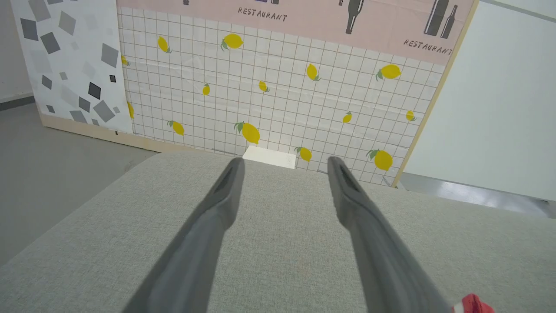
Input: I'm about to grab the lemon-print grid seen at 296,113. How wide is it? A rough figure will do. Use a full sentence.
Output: The true width of the lemon-print grid seen at 296,113 is 18 inches.
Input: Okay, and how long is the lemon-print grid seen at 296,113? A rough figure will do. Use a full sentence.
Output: Along its longest axis, the lemon-print grid seen at 296,113 measures 49 inches.
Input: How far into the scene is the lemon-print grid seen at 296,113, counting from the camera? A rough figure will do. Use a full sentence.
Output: The depth of the lemon-print grid seen at 296,113 is 35 inches.
